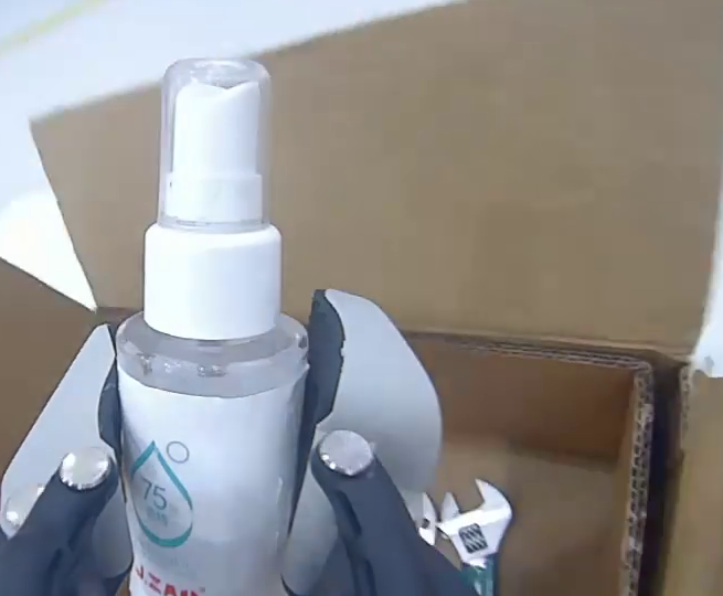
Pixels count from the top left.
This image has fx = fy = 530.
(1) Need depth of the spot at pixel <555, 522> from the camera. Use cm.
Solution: Roughly 32.7 cm.
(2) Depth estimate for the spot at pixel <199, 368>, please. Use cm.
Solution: 9.6 cm or so.
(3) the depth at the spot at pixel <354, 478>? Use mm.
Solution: It's roughly 86 mm from the lens.
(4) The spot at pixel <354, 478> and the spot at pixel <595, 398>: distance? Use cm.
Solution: My estimate is 19.5 cm.
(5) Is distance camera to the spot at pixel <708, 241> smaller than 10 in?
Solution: Yep
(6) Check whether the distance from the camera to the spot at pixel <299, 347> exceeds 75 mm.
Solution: Yep
